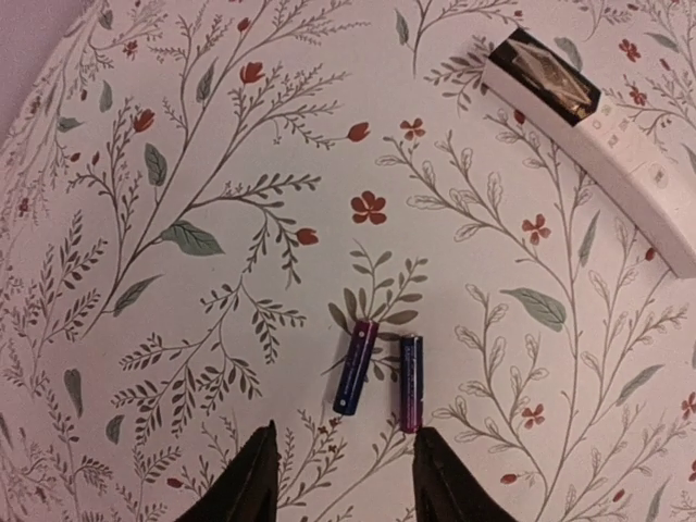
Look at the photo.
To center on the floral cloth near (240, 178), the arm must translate left.
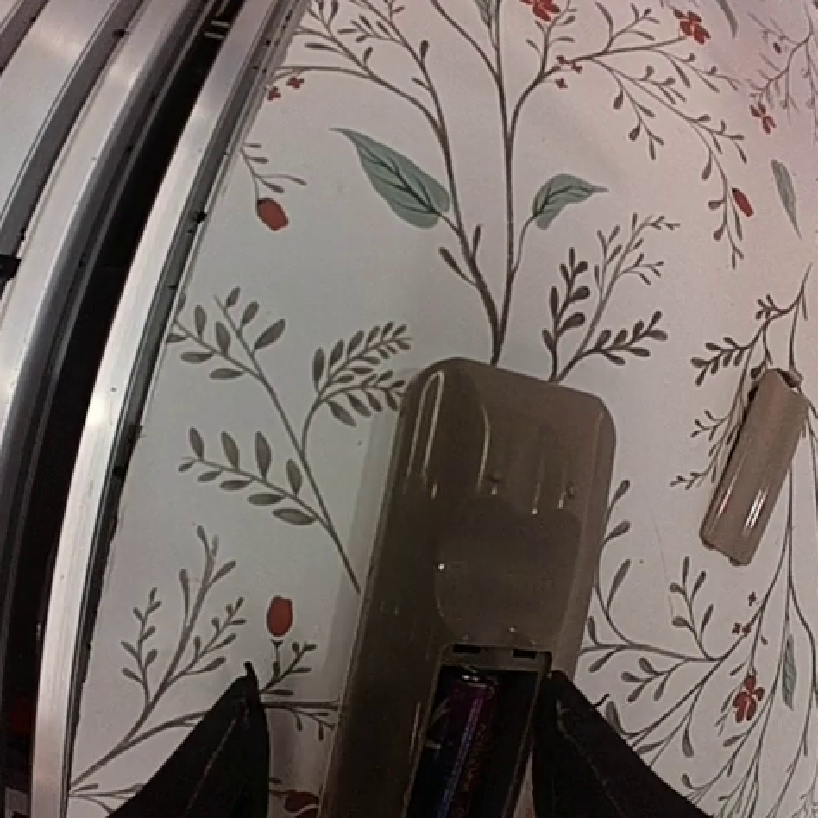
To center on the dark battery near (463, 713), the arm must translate right.
